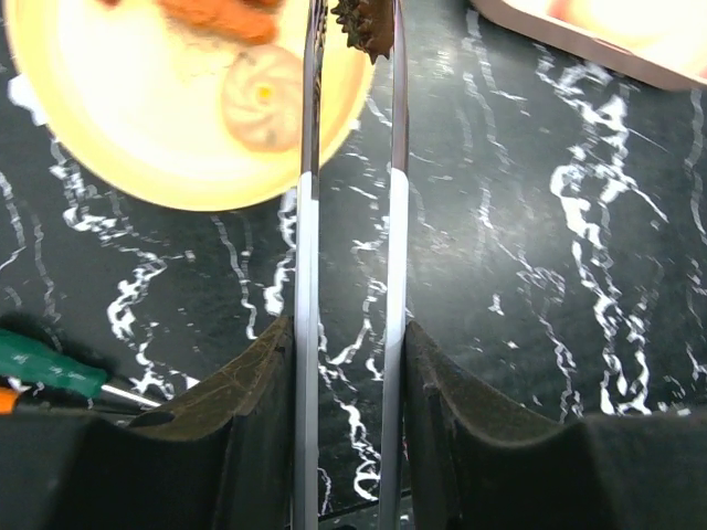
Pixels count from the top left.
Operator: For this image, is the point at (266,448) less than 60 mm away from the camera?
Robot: No
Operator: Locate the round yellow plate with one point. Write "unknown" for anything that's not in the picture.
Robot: (119,122)
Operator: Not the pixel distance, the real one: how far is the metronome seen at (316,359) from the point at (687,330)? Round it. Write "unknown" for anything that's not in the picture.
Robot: unknown
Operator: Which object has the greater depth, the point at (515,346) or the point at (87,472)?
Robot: The point at (515,346)
